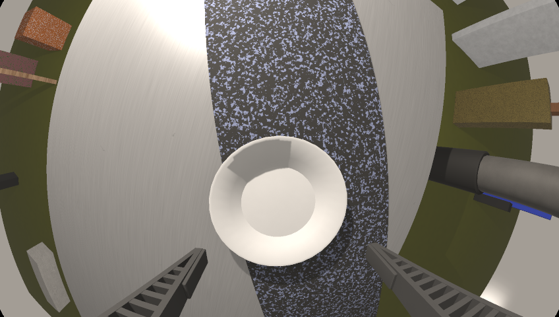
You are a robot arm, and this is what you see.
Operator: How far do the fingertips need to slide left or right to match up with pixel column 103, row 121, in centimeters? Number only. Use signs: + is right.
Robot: -25.4
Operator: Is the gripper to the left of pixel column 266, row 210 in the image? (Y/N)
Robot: N
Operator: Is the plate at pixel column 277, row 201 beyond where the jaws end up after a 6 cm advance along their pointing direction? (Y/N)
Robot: Y
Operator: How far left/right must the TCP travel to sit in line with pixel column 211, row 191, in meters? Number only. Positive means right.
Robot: -0.076
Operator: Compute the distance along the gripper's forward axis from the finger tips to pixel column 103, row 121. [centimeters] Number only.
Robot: 10.7
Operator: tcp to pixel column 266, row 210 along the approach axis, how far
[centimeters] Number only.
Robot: 11.3
